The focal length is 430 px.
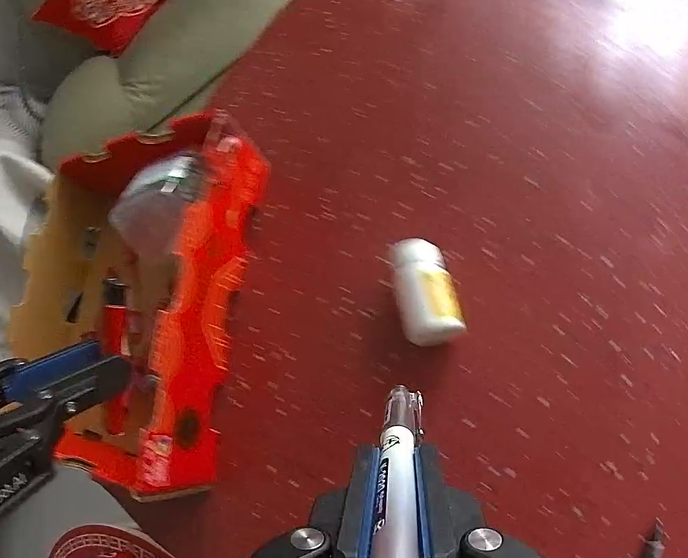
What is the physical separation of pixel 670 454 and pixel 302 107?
16.85 inches

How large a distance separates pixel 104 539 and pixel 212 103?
26.98 inches

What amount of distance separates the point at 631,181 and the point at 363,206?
0.214 m

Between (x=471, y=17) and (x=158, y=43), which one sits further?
(x=158, y=43)

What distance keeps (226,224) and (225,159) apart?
1.98 inches

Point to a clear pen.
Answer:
(394, 510)

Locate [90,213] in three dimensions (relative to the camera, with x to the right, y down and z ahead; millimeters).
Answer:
(-296, -86, 436)

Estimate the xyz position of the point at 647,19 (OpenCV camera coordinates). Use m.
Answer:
(0.310, -0.306, 0.316)

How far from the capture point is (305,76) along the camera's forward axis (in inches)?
16.48

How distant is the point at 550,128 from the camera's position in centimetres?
30.7

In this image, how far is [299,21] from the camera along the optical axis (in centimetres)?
46.5

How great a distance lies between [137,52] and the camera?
792mm

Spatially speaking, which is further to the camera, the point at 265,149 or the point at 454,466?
the point at 265,149

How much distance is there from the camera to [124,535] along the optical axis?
53.3 centimetres

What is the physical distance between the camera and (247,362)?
1.073 feet

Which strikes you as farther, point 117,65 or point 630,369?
point 117,65

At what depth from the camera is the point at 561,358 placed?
249 millimetres

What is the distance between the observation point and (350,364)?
0.976ft
